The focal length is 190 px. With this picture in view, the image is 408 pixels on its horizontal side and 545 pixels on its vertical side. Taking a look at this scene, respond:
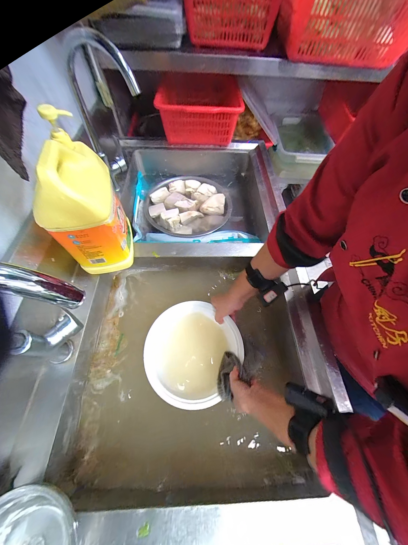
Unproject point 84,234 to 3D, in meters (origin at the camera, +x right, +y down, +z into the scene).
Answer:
(-0.245, -0.077, 0.388)

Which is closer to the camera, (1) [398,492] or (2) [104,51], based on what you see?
(1) [398,492]

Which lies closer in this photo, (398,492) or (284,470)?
(398,492)

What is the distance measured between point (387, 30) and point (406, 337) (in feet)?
3.10

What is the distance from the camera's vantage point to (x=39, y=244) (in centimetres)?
45.6

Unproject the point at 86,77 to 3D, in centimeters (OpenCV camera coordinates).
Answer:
(-39.6, -65.7, 63.7)

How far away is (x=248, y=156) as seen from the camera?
89.4 centimetres

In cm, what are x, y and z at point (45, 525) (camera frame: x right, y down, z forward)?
(-25.2, 40.3, 30.1)

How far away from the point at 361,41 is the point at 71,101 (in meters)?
0.88

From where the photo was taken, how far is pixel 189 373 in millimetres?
512

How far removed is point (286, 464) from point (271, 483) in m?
0.05

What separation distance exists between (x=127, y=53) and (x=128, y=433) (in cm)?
103.8

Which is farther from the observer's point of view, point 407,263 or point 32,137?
point 32,137

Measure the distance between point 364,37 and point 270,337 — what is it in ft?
3.14

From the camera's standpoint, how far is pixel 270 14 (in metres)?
0.64

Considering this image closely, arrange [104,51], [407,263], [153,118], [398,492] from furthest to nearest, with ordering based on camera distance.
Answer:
[153,118] > [104,51] > [398,492] > [407,263]

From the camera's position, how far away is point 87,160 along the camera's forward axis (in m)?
0.39

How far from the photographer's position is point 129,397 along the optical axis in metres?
0.46

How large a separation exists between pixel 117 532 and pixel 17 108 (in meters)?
0.73

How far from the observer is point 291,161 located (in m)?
0.99

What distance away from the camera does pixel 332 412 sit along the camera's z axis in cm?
28.9

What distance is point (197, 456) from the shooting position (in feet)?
1.37

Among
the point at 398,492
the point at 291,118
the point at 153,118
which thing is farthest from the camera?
the point at 291,118
